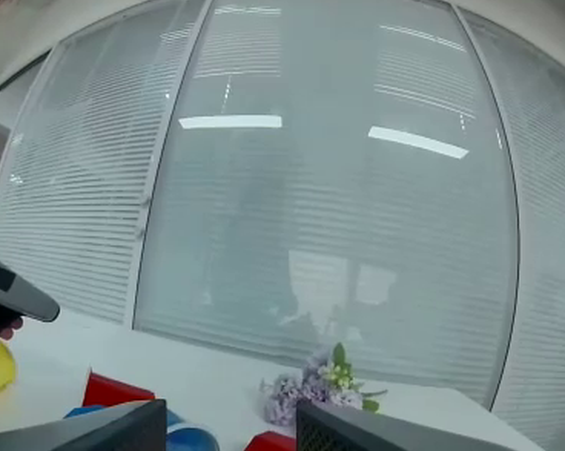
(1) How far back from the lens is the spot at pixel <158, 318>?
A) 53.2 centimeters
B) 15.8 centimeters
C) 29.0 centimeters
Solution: A)
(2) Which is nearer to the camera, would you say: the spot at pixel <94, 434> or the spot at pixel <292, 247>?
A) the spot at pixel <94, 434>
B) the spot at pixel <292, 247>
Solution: A)
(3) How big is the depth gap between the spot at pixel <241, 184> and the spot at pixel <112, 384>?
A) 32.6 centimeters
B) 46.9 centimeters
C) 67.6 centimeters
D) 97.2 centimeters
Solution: B)
